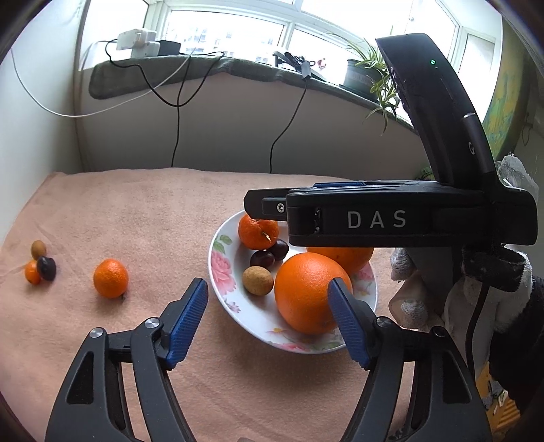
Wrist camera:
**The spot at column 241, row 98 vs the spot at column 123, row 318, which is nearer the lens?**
the spot at column 123, row 318

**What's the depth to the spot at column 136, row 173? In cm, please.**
approximately 29 cm

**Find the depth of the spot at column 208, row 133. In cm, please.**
approximately 41 cm

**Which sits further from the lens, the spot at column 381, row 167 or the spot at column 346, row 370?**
the spot at column 381, row 167

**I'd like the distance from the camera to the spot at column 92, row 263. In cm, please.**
approximately 16 cm

